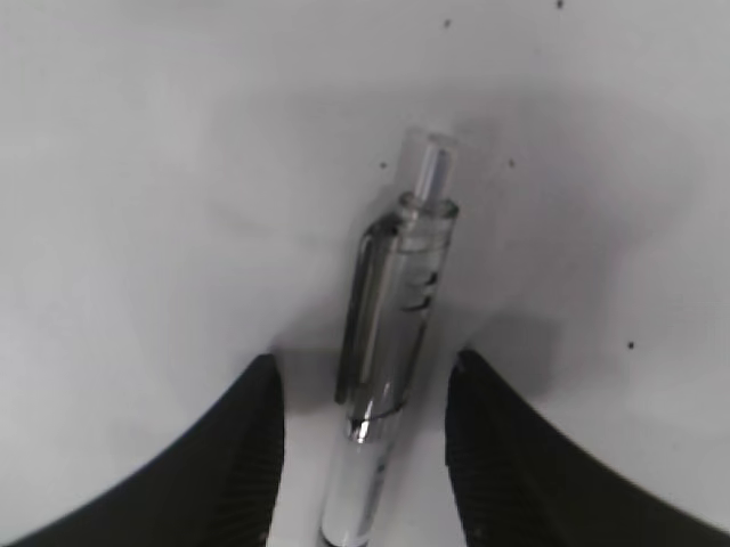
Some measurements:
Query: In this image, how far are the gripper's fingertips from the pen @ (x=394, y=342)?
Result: 0.02 m.
